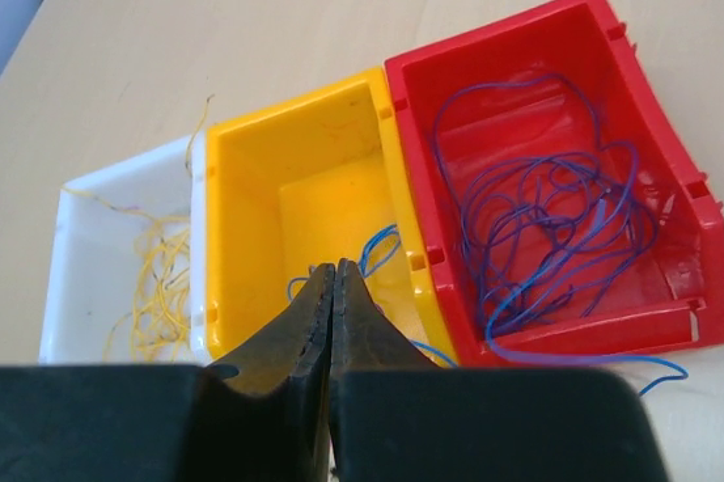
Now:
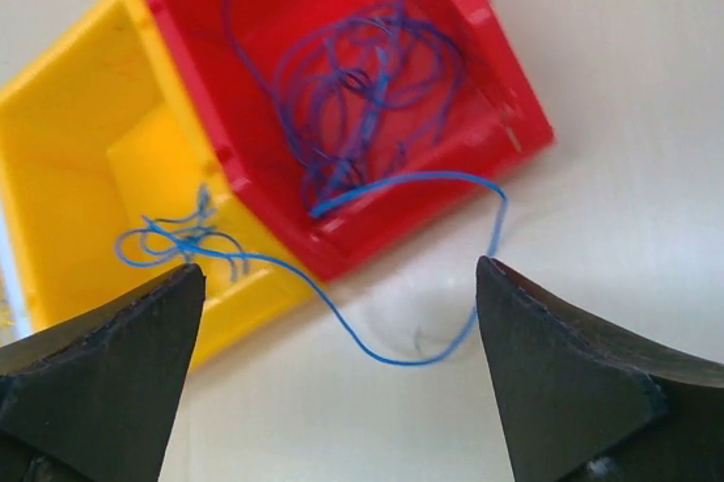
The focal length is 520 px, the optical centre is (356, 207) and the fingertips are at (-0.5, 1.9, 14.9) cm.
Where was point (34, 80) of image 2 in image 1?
[267, 121]
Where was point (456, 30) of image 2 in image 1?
[663, 210]
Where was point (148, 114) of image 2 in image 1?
[329, 170]
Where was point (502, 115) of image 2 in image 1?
[690, 304]
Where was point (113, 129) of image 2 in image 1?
[295, 172]
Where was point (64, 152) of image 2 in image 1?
[254, 182]
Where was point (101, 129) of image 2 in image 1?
[287, 169]
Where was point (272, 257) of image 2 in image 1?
[441, 352]
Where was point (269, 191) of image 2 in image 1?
[463, 299]
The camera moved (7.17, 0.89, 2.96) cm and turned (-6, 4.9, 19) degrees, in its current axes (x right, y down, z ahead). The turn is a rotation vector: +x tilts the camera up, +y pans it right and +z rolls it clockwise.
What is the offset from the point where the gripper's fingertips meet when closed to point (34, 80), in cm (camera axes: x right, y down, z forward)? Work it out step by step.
In image 1: (267, 121)
Lens distortion: small
Corrected for the turn = (267, 121) rotated by (6, -4.9, -19) degrees = (185, 105)
Disparity in x = 185 − 34 = 151 px
Pixels from centre = 185 − 356 = -171 px
Depth = (focal length × move right − pixels from centre × move ahead) / disparity = (520 × 7.17 − (-171) × 2.96) / 151 = (3728.4 − (-506.16)) / 151 = 4234.56 / 151 = 28.0 cm
Right of the camera ≈ -17.5 cm
Down from the camera ≈ -7.0 cm
Offset = (right, down, depth) − fingertips = (-17.5, -7.0, 28.0) − (-0.5, 1.9, 14.9) = (-17.0, -8.9, 13.1) cm
Between the fingers? no
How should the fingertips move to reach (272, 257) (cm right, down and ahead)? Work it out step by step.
In image 1: (441, 352)
Lens distortion: small
Corrected for the turn = (441, 352) rotated by (6, -4.9, -19) degrees = (428, 267)
Disparity in x = 428 − 272 = 156 px
Pixels from centre = 428 − 356 = 72 px
Depth = (focal length × move right − pixels from centre × move ahead) / disparity = (520 × 7.17 − 72 × 2.96) / 156 = (3728.4 − 213.12) / 156 = 3515.28 / 156 = 22.5 cm
Right of the camera = (x − centre x) × depth / focal length = (272 − 356) × 22.5 / 520 = -3.6 cm
Down from the camera = (y − centre y) × depth / focal length = (257 − 207) × 22.5 / 520 = 2.2 cm
Offset = (right, down, depth) − fingertips = (-3.6, 2.2, 22.5) − (-0.5, 1.9, 14.9) = (-3.1, 0.3, 7.6) cm
Between the fingers? no
